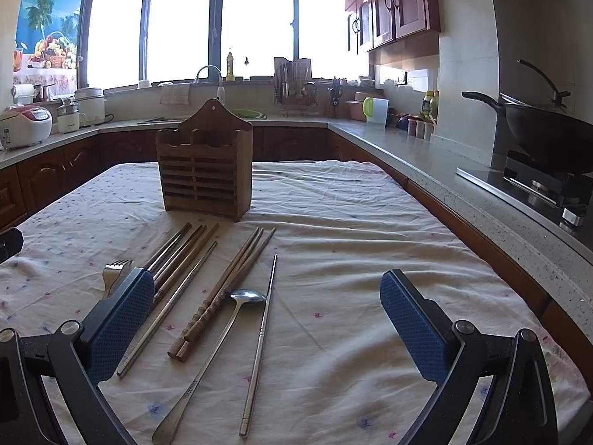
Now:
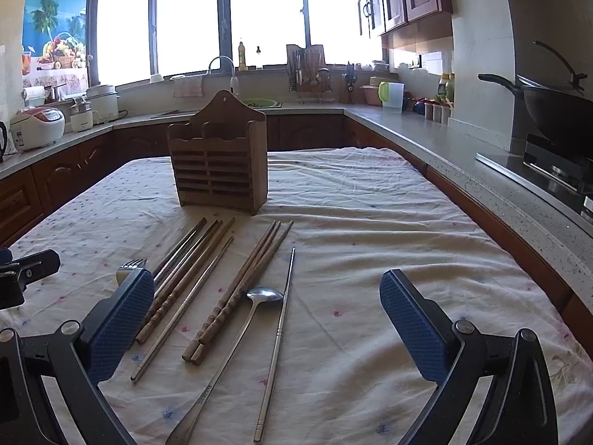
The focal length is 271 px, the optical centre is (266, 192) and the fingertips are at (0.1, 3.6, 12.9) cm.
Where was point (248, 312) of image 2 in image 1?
[232, 312]
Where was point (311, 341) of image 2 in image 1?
[293, 341]
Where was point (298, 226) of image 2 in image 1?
[280, 233]
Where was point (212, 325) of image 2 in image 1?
[197, 324]
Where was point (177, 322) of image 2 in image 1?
[162, 321]
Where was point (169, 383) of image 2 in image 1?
[155, 379]
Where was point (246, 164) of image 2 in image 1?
[232, 171]
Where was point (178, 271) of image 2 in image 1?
[163, 272]
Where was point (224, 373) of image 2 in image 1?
[209, 370]
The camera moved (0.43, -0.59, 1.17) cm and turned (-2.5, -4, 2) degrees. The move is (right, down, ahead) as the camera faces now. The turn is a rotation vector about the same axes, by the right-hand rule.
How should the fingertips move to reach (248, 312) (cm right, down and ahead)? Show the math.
In image 1: (232, 312)
Lens distortion: too large to triangulate
Depth by eye ≈ 22.3 cm
Right of the camera ≈ -1.6 cm
Down from the camera ≈ 10.7 cm
Offset = (right, down, depth) − fingertips = (-1.6, 10.7, 22.3) − (0.1, 3.6, 12.9) = (-1.7, 7.1, 9.4) cm
Between the fingers? no
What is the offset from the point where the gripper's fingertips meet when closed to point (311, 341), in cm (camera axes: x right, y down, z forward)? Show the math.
In image 1: (293, 341)
Lens distortion: too large to triangulate
Depth by eye ≈ 18.8 cm
Right of the camera ≈ 3.5 cm
Down from the camera ≈ 11.8 cm
Offset = (right, down, depth) − fingertips = (3.5, 11.8, 18.8) − (0.1, 3.6, 12.9) = (3.4, 8.2, 5.9) cm
Between the fingers? no
